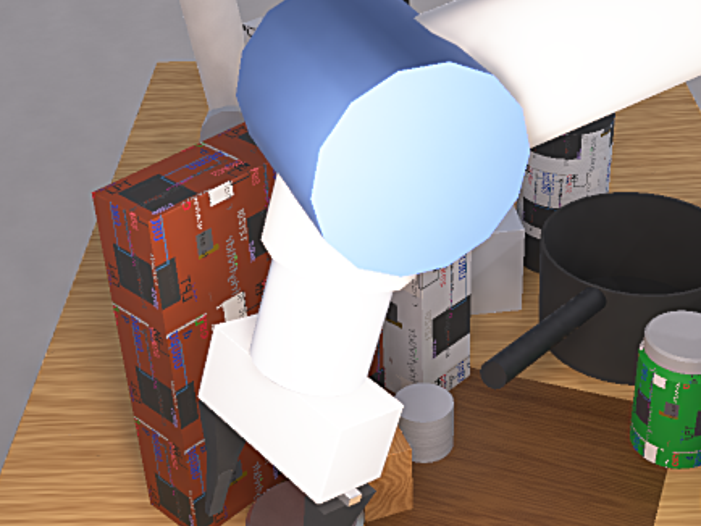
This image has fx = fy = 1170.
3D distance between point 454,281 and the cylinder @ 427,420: 11.6 centimetres.
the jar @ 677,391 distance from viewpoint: 86.2 centimetres.
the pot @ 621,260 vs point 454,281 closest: Point 454,281.
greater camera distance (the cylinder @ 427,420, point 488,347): Point 488,347.
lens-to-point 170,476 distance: 85.8 centimetres.
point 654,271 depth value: 111.5 centimetres.
